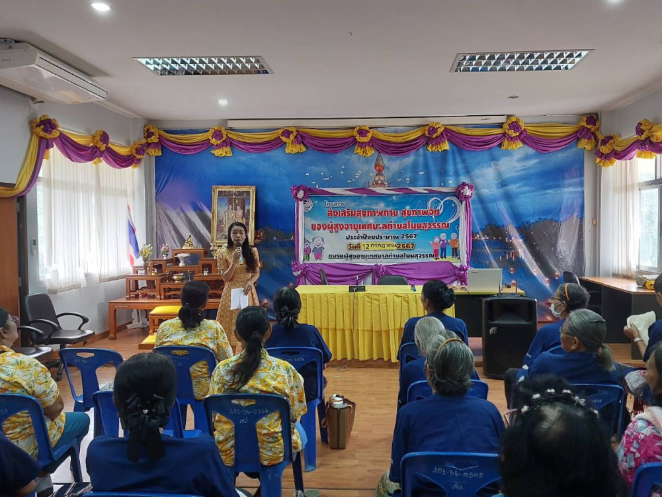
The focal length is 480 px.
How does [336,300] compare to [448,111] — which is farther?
[448,111]

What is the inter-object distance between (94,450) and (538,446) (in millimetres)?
1214

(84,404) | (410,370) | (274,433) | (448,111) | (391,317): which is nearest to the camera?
(274,433)

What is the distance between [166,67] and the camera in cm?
498

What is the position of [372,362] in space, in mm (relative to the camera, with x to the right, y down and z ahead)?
(463, 1267, 5321)

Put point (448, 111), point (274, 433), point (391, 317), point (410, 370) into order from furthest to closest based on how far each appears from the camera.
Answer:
point (448, 111) → point (391, 317) → point (410, 370) → point (274, 433)

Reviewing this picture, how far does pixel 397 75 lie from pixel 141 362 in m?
4.36

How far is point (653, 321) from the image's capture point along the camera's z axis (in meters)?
3.73

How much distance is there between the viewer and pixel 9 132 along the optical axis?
4844 mm

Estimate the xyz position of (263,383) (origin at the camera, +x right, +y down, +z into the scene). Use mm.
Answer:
(-296, 597, 2137)

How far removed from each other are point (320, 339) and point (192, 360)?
2.76 ft

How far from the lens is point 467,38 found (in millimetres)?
3987

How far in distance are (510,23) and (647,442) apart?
131 inches

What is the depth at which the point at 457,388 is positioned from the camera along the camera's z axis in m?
1.68

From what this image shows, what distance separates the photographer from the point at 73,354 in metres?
2.94

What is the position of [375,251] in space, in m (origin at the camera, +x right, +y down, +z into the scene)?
(0.69, 0.04, 7.28)

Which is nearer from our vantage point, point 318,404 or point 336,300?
point 318,404

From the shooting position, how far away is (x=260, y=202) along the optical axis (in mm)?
7413

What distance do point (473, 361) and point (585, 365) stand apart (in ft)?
2.88

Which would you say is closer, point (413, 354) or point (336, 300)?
point (413, 354)

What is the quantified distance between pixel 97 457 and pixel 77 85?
435 cm

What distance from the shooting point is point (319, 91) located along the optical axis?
5.73 meters

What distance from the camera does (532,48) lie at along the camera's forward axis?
4260mm
